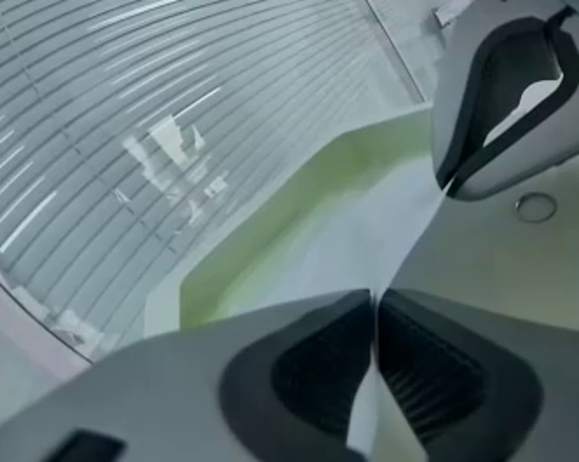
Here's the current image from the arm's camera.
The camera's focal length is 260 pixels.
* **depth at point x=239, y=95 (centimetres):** 39.7
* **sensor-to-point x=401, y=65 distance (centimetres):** 71.1
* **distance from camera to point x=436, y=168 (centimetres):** 11.6
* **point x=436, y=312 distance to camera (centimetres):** 8.0
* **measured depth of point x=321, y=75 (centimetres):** 51.0
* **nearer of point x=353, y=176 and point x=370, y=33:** point x=353, y=176
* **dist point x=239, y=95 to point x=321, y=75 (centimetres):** 22.1
